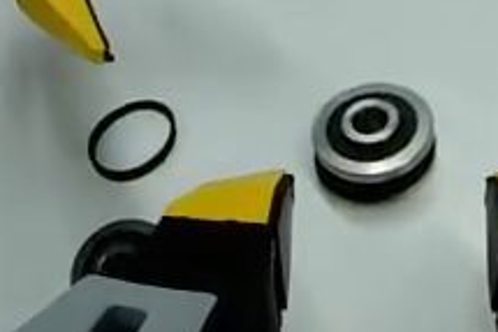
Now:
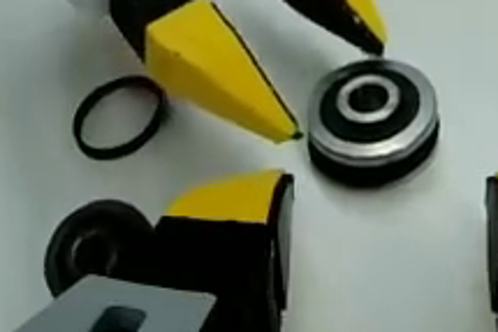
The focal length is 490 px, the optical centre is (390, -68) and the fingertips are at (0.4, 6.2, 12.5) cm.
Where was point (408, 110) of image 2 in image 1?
[407, 129]
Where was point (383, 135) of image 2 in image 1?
[384, 154]
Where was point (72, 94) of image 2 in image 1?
[86, 116]
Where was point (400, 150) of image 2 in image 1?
[400, 167]
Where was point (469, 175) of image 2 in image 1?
[465, 190]
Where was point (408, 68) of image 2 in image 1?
[407, 91]
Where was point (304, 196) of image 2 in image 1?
[306, 201]
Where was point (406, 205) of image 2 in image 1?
[406, 217]
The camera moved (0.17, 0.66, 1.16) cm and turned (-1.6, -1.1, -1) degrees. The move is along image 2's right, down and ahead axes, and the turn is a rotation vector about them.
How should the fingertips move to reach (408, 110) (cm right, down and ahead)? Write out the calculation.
Same point in image 1: (407, 129)
Lens distortion: too large to triangulate
Estimated depth ≈ 14.0 cm
Right of the camera ≈ 0.6 cm
Down from the camera ≈ 5.3 cm
Offset = (right, down, depth) - fingertips = (0.6, 5.3, 14.0) - (0.4, 6.2, 12.5) = (0.2, -0.9, 1.5) cm
If I closed now, would that point be between the fingertips? maybe
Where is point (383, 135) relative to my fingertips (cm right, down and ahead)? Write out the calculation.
Same point in image 1: (384, 154)
Lens distortion: too large to triangulate
Estimated depth ≈ 13.3 cm
Right of the camera ≈ -0.2 cm
Down from the camera ≈ 5.8 cm
Offset = (right, down, depth) - fingertips = (-0.2, 5.8, 13.3) - (0.4, 6.2, 12.5) = (-0.6, -0.4, 0.8) cm
If I closed now, would that point be between the fingertips? maybe
